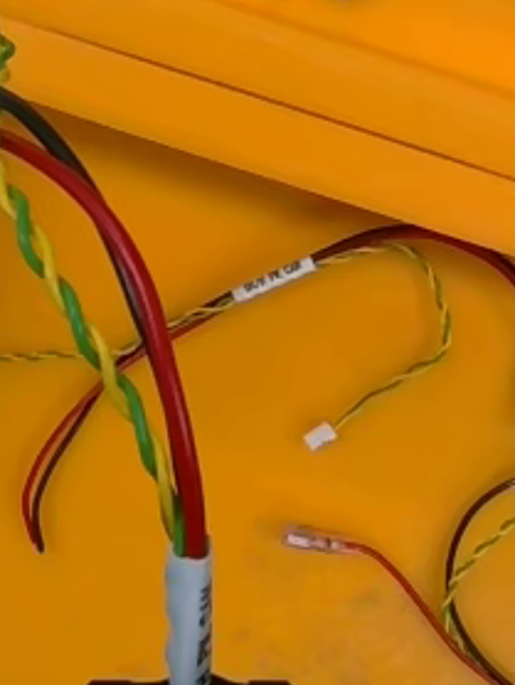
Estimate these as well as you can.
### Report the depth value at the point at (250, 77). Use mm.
about 196mm

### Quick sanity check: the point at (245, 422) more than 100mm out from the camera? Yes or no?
yes

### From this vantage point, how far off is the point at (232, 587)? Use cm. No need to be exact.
about 30cm

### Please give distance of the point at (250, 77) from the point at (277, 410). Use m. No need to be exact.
about 0.11m

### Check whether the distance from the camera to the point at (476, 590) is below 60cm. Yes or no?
yes

